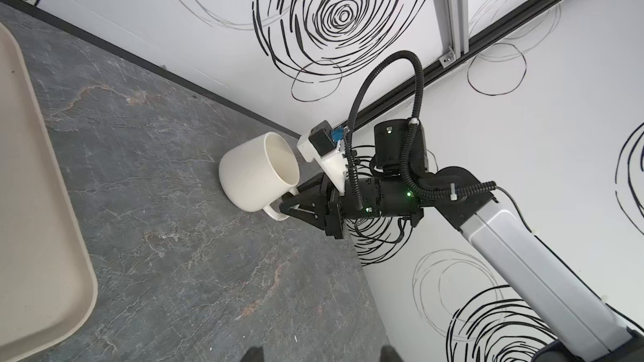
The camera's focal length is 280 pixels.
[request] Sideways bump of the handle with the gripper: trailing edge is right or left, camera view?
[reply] right
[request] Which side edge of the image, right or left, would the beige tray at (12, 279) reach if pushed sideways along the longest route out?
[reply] right
